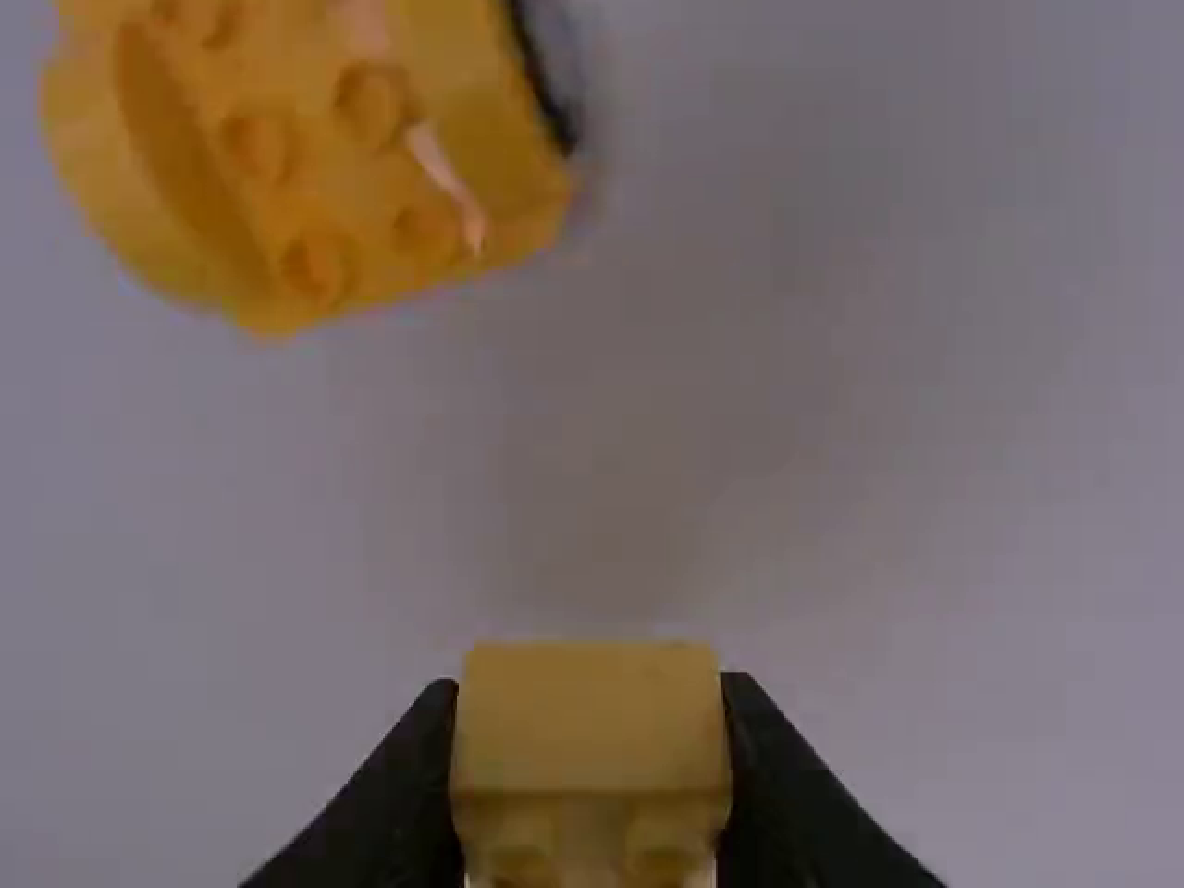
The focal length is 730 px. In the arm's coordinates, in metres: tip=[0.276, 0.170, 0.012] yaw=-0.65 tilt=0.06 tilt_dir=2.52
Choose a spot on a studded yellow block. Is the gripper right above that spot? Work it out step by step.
Studded yellow block: pixel (293, 165)
Going straight down, the gripper lands at: (599, 718)
Error right in the image ≈ -0.039 m
Error up in the image ≈ 0.066 m
Image right, in the arm's axes = (cos(yaw), sin(yaw)) = (cos(-0.65), sin(-0.65)) = (0.796, -0.605)
Image up, in the arm's axes = (-sin(yaw), cos(yaw)) = (0.605, 0.796)
Move = error right × image right + error up × image up = -0.039 × (0.796, -0.605) + 0.066 × (0.605, 0.796) = (0.009, 0.076) m
Target = tip + move = (0.276, 0.170) + (0.009, 0.076) = (0.285, 0.246) m
Distance to move = √(0.009² + 0.076²) = 0.077 m
Lined up (within 0.02 m)? 0.077 ≥ 0.02, so no
